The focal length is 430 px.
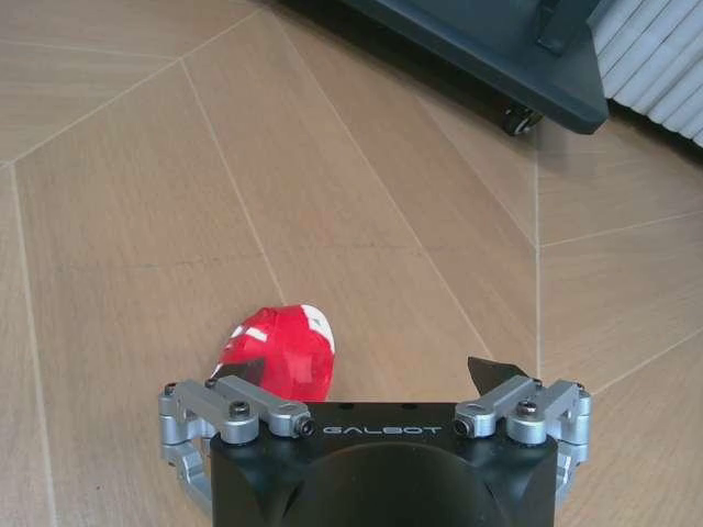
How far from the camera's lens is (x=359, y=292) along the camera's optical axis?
1.060ft

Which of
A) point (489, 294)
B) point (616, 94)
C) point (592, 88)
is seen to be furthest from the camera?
point (616, 94)

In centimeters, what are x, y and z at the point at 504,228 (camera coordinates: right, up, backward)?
(16.3, 3.9, -44.0)

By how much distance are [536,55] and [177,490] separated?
59.1 cm

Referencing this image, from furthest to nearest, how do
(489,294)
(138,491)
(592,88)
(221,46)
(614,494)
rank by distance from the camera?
(592,88)
(221,46)
(489,294)
(614,494)
(138,491)

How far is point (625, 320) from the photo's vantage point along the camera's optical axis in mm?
422

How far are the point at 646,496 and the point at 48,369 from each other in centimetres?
39.4

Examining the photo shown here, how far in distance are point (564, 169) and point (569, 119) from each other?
0.097 metres

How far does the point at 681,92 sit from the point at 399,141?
22.61 inches

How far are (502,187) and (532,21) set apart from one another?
325 mm

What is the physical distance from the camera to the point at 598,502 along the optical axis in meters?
0.288

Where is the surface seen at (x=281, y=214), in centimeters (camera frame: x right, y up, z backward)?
(-5.1, 4.2, -34.1)

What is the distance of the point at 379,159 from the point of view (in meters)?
0.434

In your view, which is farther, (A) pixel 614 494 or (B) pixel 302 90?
(B) pixel 302 90

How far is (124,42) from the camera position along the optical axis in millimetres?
400

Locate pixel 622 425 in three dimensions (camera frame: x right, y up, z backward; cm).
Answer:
(21.9, -12.6, -33.7)

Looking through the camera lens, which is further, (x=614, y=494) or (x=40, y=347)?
(x=614, y=494)

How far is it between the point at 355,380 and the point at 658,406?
0.915 ft

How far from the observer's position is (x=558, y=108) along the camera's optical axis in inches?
19.18

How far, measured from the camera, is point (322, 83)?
483mm

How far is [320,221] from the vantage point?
0.352 meters

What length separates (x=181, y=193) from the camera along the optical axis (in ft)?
1.043

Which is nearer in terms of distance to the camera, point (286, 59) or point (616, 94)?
point (286, 59)
